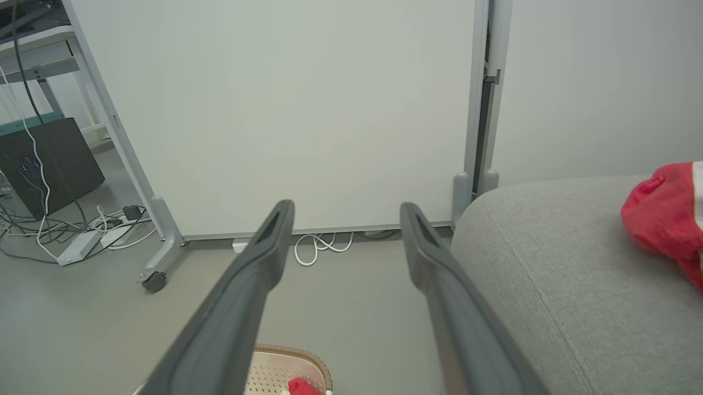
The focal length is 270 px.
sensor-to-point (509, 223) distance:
0.37 meters.
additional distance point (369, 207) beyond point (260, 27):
0.21 meters.
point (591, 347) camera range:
0.21 meters.
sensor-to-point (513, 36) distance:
0.58 meters.
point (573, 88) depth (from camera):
0.62 meters.
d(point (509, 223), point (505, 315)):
0.13 meters.
